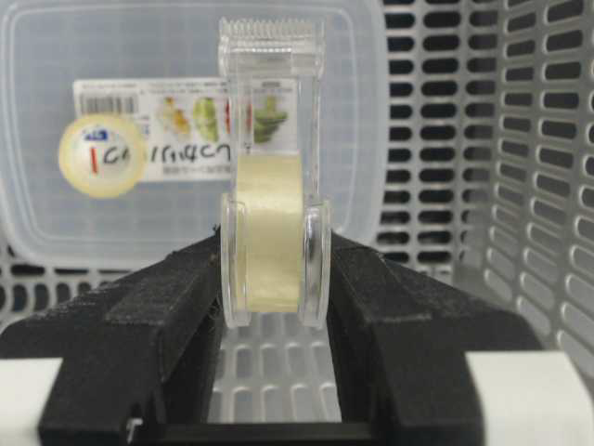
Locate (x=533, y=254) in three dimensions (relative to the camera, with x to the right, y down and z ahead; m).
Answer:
(0.147, 0.021, 0.350)

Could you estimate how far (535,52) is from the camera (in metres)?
0.338

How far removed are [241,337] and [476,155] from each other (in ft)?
0.663

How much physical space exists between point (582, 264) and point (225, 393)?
0.688 ft

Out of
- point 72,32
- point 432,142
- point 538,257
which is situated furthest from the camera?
point 432,142

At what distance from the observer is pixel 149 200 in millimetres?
322

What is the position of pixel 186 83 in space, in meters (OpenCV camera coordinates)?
(-0.052, -0.071, 0.308)

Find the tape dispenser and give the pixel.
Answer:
(271,233)

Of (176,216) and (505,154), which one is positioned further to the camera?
(505,154)

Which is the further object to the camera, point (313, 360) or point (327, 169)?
point (313, 360)

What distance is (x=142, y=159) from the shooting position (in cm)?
30.4

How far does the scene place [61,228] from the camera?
1.067ft

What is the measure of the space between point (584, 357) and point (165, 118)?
0.252m

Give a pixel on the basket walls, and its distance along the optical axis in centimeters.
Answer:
[548,186], 33.6 centimeters

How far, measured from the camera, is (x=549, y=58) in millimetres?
324

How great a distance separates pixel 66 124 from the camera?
1.013ft

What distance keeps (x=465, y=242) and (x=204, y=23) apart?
236 millimetres

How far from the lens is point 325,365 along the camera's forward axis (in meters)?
0.366

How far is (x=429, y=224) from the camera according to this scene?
0.415m
